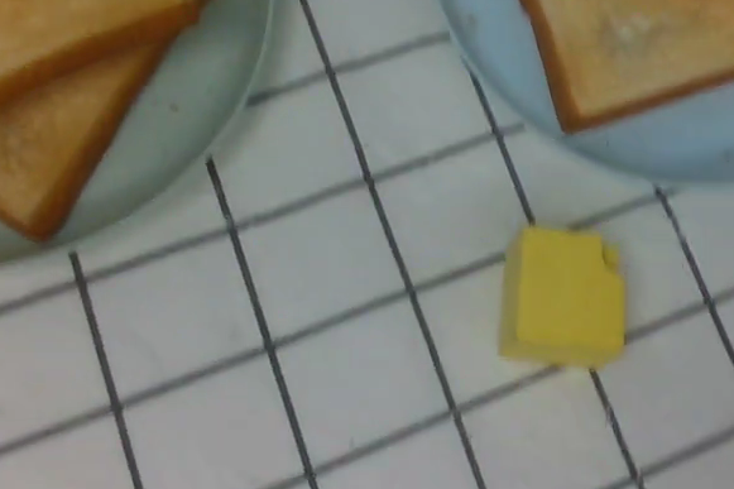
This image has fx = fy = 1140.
In reality, the small yellow block is 4 cm wide.
The small yellow block lies at roughly 35 cm from the camera.
